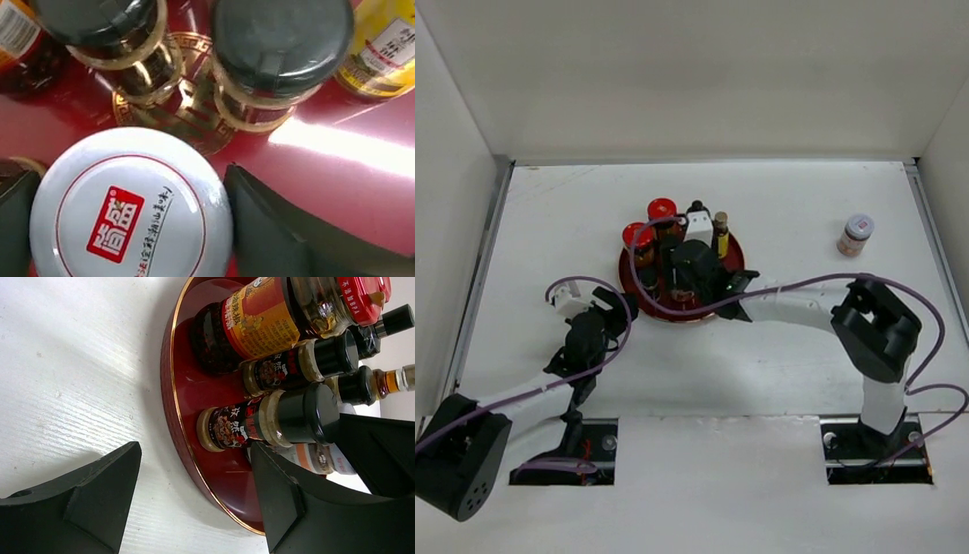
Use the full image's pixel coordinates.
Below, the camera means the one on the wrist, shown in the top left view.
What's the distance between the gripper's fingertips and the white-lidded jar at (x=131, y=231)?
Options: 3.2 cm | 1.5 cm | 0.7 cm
3.2 cm
